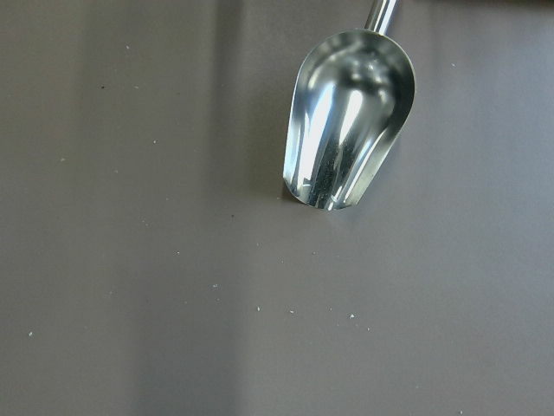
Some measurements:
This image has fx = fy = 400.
the metal scoop near <347, 121> range from camera = 33.6 cm
depth at the spot at pixel <32, 295> = 34.6 cm
distance from camera to the spot at pixel <303, 19> = 37.3 cm
the spot at pixel <155, 30> camera depth = 37.1 cm
